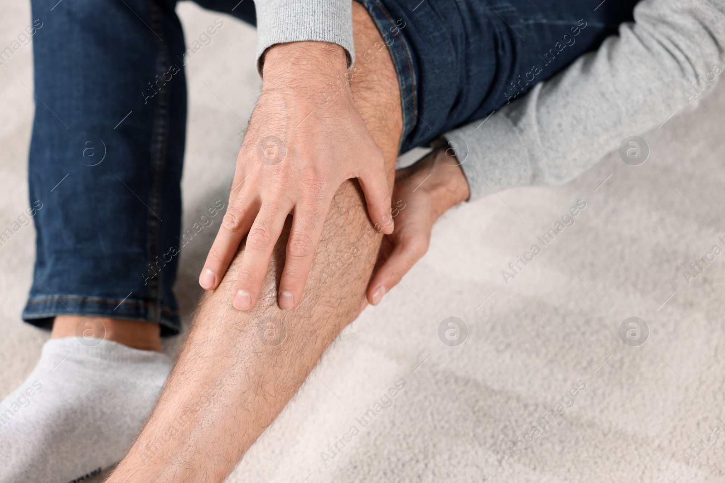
Tell me the actual length of the sock cuff located at 103,351.
(A) 0.145 meters
(B) 0.067 meters
(C) 0.099 meters
(C)

Not the length, the width: how wide is the ribbed cuff located at 491,155?
(A) 0.041 meters
(B) 0.075 meters
(B)

how far away is the ribbed cuff located at 491,155 from the sock cuff located at 103,351
(A) 0.347 meters
(B) 0.489 meters
(A)

Say the depth of the sock cuff located at 103,351.
(A) 0.716 meters
(B) 1.040 meters
(C) 0.493 meters
(D) 1.511 meters
(C)

